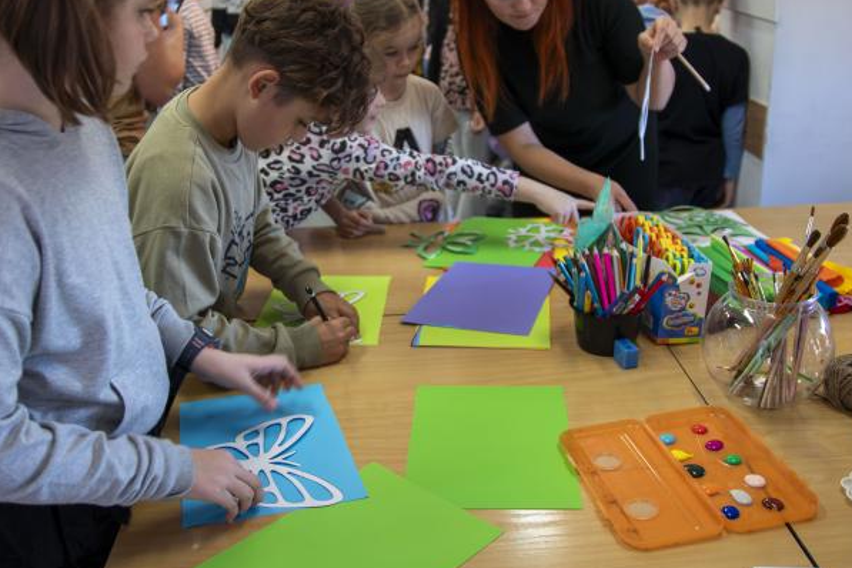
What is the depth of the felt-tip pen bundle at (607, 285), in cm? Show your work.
Endpoints: (554, 277), (676, 277)
Real size ≈ 17.2 cm
Size in pixels = 676 − 554 = 122 px
Focal length ≈ 830 px
Depth = focal length × real size / size in pixels = 830 × 17.2 / 122 = 117.0 cm
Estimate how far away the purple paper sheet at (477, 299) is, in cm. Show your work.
Endpoints: (402, 321), (553, 280)
Real size ≈ 25.6 cm
Size in pixels = √((553 − 402)² + (321 − 280)²) = 156 px
Depth = focal length × real size / size in pixels = 830 × 25.6 / 156 = 136.2 cm
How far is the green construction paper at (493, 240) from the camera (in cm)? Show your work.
Endpoints: (424, 252), (547, 247)
Real size ≈ 23.2 cm
Size in pixels = √((547 − 424)² + (252 − 247)²) = 123 px
Depth = focal length × real size / size in pixels = 830 × 23.2 / 123 = 156.6 cm
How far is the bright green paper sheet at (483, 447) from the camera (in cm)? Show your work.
Endpoints: (406, 471), (573, 471)
Real size ≈ 19.9 cm
Size in pixels = 573 − 406 = 167 px
Depth = focal length × real size / size in pixels = 830 × 19.9 / 167 = 98.9 cm
